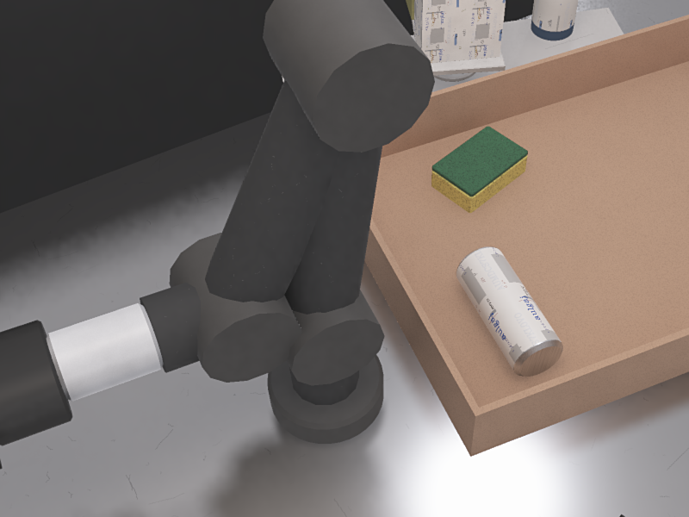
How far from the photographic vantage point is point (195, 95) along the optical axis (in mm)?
1466

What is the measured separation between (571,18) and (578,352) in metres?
0.51

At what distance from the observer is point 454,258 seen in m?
1.02

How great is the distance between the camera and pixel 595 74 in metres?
1.16

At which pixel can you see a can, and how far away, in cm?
(509, 312), 91.2 cm

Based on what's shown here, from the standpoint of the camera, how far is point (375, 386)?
2.915 ft

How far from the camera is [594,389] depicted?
0.87 metres

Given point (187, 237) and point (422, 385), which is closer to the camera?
point (422, 385)

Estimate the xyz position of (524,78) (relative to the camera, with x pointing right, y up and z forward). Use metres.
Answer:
(0.213, 0.213, 1.121)

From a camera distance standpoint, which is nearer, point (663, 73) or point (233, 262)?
point (233, 262)

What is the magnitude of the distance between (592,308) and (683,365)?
4.25 inches

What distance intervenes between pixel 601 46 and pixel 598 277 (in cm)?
30.6

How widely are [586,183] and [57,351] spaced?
63.8cm

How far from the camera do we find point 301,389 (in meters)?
0.87

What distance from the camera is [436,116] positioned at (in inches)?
43.74

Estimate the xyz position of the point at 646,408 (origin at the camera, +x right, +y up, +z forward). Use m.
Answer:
(0.288, -0.143, 0.900)

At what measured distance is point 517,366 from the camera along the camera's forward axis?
2.945 feet

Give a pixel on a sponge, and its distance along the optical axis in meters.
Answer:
(479,169), 1.060 meters

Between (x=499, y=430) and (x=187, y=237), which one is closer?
(x=499, y=430)
